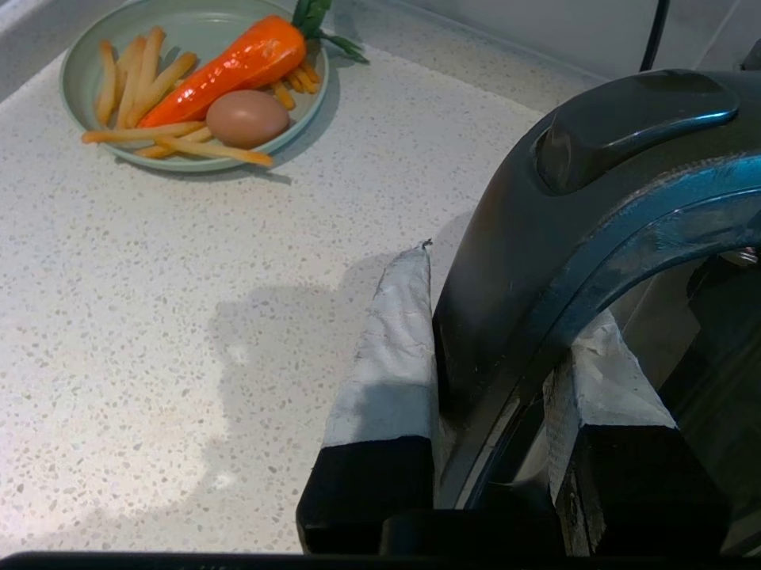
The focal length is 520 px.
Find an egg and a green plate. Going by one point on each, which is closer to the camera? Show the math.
Egg: pixel (249, 117), depth ≈ 38.0 cm
Green plate: pixel (203, 24), depth ≈ 44.5 cm
Comparison: 38.0 < 44.5
Answer: egg
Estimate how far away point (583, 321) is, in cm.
9.5
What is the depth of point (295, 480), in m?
0.30
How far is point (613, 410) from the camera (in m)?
0.09
